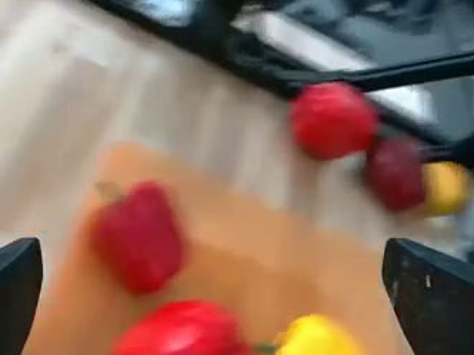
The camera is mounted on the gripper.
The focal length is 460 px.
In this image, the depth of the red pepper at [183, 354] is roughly 252 millimeters.
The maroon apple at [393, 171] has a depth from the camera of 495 millimeters.
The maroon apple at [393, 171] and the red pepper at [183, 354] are 351 millimeters apart.
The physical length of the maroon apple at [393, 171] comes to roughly 82 millimeters.
